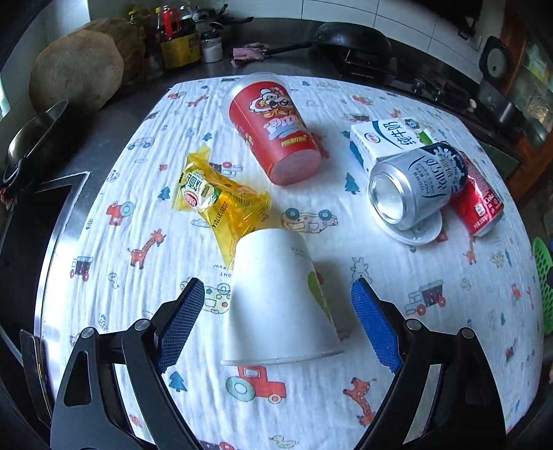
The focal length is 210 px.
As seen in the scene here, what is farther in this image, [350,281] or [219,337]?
[350,281]

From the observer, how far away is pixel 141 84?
429 mm

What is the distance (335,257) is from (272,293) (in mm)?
93

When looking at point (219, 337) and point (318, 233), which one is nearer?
point (219, 337)

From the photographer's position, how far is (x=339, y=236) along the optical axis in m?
0.196

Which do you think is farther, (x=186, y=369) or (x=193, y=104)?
(x=193, y=104)

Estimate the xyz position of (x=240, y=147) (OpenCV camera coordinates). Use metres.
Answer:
(-0.049, -0.095, 0.255)

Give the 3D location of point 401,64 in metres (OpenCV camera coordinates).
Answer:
(0.591, -0.765, 0.680)

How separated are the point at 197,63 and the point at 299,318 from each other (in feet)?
2.349

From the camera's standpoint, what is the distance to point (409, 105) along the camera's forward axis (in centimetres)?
37.2

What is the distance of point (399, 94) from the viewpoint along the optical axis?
0.432 meters

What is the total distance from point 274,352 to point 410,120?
0.968 feet

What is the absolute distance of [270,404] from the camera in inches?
4.70

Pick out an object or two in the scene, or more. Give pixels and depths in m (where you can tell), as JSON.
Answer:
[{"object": "red cola can", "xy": [478, 204]}, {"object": "sink", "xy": [24, 222]}, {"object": "silver-blue can", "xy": [418, 183], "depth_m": 0.142}, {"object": "red snack cup", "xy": [273, 131], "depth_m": 0.184}, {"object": "milk carton", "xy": [386, 138], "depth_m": 0.210}, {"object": "white paper cup", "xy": [280, 298], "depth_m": 0.107}]

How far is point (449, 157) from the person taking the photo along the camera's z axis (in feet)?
0.492

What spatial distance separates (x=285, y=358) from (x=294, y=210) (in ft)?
0.474

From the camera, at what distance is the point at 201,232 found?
0.193m

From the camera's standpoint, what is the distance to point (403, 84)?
49.1cm
